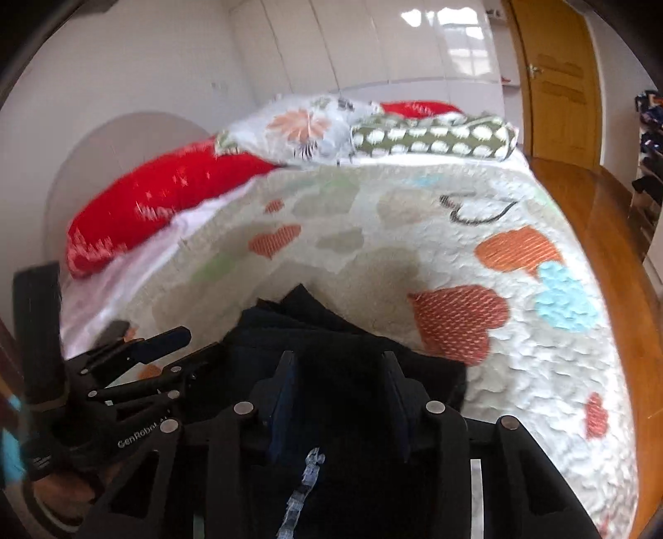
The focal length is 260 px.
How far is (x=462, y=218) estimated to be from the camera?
31.0cm

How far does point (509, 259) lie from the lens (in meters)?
0.23

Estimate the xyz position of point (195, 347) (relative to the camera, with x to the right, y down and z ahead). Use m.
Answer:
(-0.165, 0.065, 0.273)

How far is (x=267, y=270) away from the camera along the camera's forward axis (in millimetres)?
347

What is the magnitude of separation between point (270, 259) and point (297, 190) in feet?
0.78

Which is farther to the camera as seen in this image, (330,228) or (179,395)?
(330,228)

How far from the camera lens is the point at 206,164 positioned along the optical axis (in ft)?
2.18

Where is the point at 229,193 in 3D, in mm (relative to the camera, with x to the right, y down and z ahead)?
(-329, -319, 723)

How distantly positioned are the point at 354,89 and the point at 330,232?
2010 mm

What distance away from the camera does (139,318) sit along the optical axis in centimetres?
36.2

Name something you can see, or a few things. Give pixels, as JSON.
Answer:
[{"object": "white printed strip", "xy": [304, 484]}]

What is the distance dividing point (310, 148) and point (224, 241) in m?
0.37

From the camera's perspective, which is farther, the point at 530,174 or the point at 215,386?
the point at 530,174

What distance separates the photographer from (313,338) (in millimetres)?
176

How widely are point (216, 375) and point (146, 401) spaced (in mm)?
65

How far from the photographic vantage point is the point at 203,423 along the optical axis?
0.230ft

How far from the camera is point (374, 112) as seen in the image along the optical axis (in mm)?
729

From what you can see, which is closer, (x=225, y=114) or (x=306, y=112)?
(x=306, y=112)
